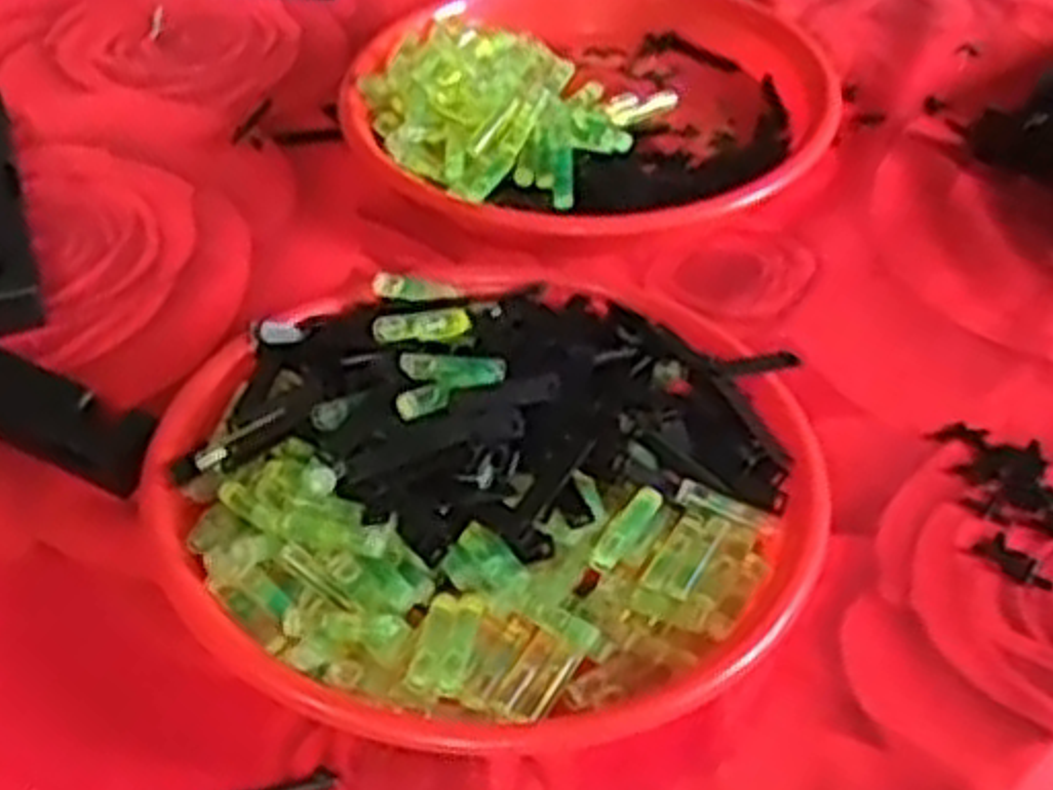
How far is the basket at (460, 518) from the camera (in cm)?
51.8
